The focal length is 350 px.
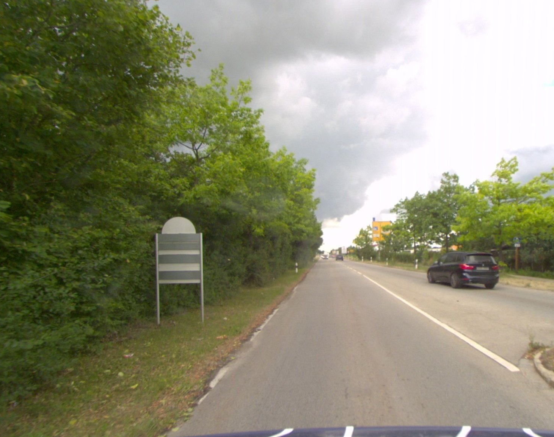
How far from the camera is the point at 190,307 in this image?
11191mm

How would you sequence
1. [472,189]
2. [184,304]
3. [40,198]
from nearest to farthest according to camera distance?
[40,198]
[184,304]
[472,189]

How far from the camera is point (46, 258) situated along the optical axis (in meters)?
4.82

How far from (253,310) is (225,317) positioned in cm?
96

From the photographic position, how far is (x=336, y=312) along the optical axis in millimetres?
9542

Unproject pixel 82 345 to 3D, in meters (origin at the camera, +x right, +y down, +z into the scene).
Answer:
(-2.67, 1.85, 5.46)

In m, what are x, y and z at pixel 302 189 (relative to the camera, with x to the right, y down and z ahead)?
(1.56, -1.53, 18.99)

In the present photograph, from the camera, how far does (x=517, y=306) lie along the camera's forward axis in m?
9.14

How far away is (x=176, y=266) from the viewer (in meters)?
8.75

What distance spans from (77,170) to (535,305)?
39.3 feet

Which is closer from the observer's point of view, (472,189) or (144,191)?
(144,191)

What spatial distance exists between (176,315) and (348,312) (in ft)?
16.0

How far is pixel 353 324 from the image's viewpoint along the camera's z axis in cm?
802

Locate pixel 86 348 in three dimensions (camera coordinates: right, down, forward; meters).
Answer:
(-2.63, 1.89, 5.47)

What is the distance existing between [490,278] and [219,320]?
31.3 ft

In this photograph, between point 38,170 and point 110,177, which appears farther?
point 110,177

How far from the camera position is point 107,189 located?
5.74 metres

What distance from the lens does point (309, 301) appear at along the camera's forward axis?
12.3m

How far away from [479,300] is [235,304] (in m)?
8.68

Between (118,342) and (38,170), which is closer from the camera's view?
(38,170)

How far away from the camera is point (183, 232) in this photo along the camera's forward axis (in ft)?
29.0

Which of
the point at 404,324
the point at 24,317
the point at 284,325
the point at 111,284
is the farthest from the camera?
the point at 284,325

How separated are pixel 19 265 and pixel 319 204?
1758 centimetres
